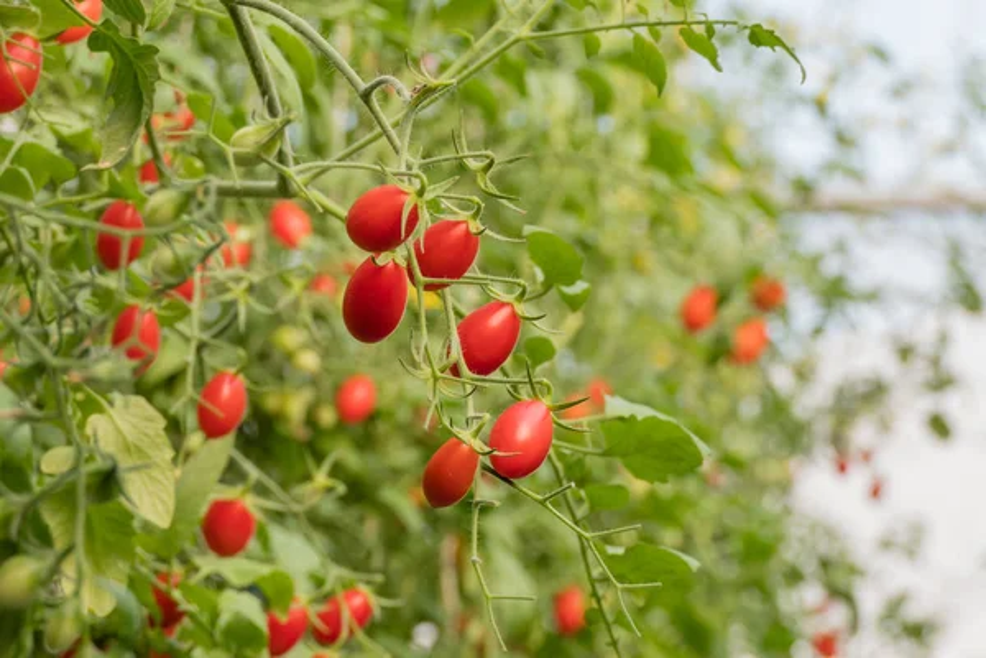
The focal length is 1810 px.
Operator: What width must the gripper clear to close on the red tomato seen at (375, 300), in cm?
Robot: Around 2.4 cm
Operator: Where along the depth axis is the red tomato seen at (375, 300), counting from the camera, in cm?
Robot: Around 70.7 cm
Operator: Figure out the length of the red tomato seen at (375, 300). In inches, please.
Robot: Around 1.3 in
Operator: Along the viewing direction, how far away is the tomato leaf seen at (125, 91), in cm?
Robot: Around 77.4 cm
